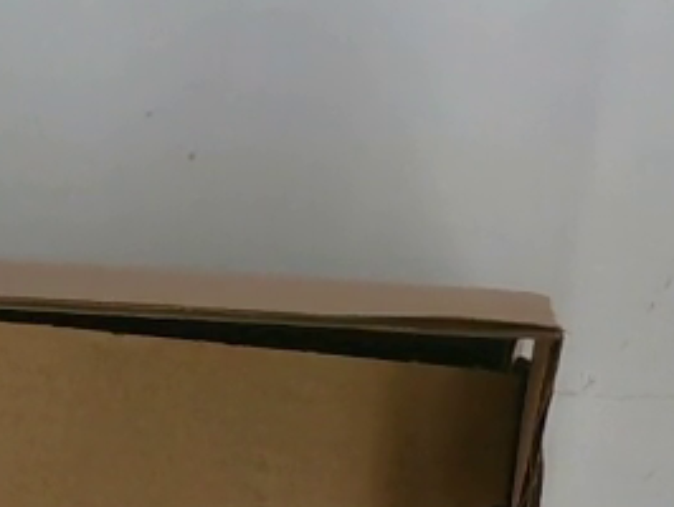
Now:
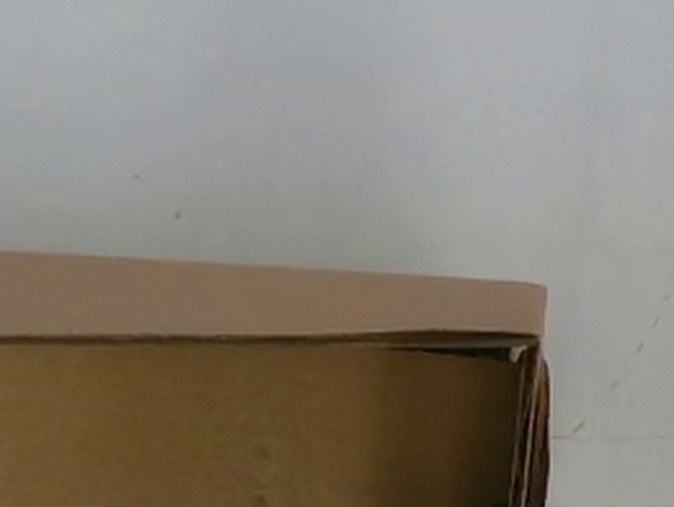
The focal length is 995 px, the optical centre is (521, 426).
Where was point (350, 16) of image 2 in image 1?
out of view
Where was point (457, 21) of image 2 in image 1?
out of view
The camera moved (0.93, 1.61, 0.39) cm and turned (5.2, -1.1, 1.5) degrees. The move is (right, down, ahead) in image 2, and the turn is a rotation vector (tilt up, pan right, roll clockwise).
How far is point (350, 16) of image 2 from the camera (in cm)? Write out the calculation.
In image 1: out of view, so can't triangulate
Depth ≈ 36.3 cm
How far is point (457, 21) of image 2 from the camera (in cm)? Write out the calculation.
In image 1: out of view, so can't triangulate
Depth ≈ 36.1 cm
